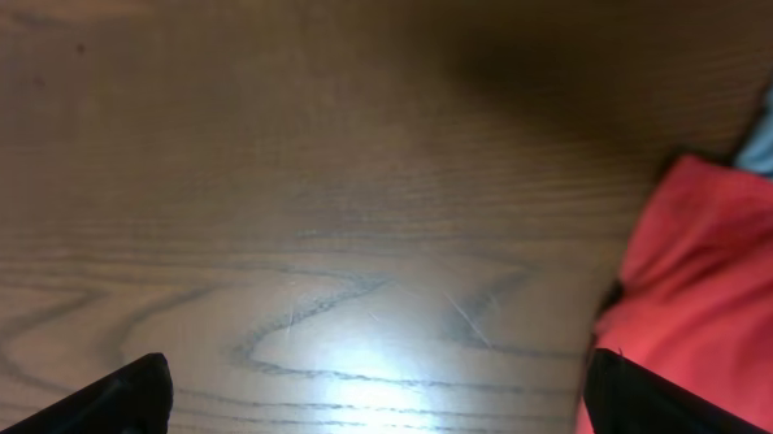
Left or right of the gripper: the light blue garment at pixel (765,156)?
right
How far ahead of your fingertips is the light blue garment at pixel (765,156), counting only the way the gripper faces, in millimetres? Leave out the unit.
133
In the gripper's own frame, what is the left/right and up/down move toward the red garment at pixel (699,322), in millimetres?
right by 160 and down by 55
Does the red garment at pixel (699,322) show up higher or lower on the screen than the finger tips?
higher
